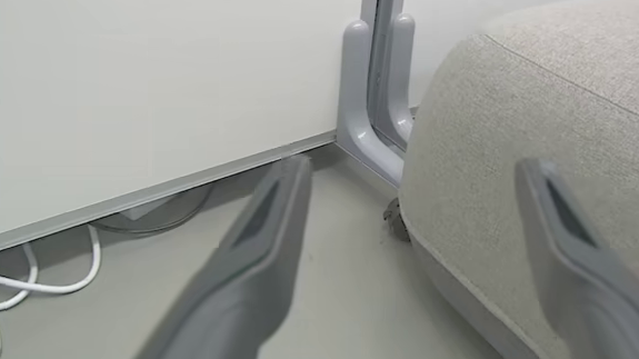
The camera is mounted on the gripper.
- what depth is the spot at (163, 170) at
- 66.2 centimeters
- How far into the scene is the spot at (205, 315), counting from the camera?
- 7.7 centimeters
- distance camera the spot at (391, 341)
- 59.1 centimeters
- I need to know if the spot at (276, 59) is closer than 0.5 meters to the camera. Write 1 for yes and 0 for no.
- 0
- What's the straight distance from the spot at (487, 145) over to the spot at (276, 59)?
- 31.9 centimeters
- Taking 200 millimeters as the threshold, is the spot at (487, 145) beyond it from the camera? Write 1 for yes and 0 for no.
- 1
